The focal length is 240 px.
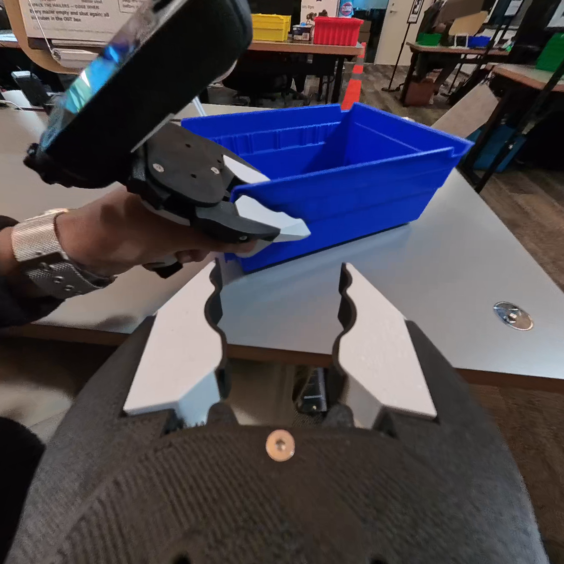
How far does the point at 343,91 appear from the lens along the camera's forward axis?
3523 millimetres

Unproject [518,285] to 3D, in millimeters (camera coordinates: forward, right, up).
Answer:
(273, 272, -5)

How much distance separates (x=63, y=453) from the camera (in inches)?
2.04

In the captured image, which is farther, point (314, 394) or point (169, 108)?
point (314, 394)

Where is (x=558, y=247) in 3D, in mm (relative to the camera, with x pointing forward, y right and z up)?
(1471, 1718, 215)

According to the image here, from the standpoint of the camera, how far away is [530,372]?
20.6 cm

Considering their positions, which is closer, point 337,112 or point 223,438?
point 223,438

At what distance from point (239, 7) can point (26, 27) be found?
0.518 metres

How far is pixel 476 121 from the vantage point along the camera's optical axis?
2.000m

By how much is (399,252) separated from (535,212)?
89.47 inches

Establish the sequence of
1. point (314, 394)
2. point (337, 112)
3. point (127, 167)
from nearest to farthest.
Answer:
point (127, 167), point (337, 112), point (314, 394)

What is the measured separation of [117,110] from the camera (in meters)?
0.102

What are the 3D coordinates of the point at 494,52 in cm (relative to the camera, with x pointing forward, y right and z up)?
(275.4, 247.3, 266.8)

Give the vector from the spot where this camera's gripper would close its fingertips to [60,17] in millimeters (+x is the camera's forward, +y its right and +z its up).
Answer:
(186, -317, 364)

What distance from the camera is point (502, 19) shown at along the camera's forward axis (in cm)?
186.5

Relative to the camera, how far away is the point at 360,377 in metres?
0.068

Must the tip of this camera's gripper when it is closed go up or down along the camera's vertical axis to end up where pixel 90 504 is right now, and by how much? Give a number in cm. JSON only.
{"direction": "down", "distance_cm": 5.4}

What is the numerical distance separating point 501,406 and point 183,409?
122.9 cm

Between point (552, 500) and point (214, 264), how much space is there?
3.956 feet

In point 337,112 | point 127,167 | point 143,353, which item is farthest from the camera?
point 337,112

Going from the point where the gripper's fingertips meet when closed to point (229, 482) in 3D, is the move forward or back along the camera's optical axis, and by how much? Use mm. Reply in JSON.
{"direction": "back", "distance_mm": 108}

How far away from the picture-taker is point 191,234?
172 mm

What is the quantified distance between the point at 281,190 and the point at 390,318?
0.149m

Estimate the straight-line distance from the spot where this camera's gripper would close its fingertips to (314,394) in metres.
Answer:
0.432

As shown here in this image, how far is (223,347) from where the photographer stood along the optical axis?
77mm

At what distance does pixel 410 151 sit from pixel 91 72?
351 mm

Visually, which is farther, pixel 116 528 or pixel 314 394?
pixel 314 394
